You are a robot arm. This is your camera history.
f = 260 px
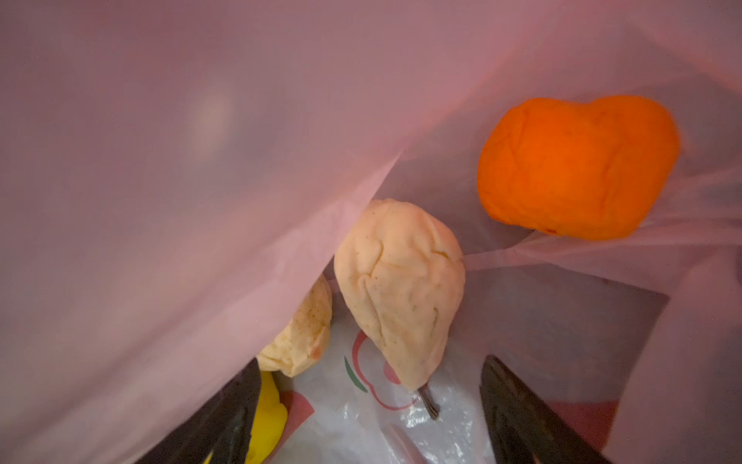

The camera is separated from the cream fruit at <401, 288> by 11.5 cm.
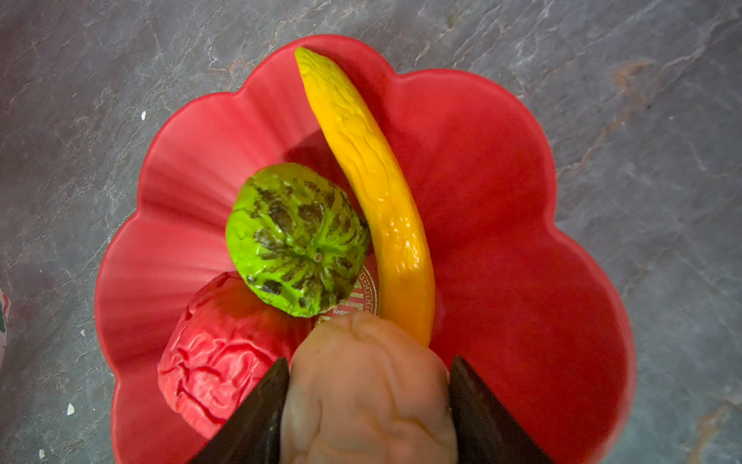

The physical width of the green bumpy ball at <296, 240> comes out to 6.2 cm.
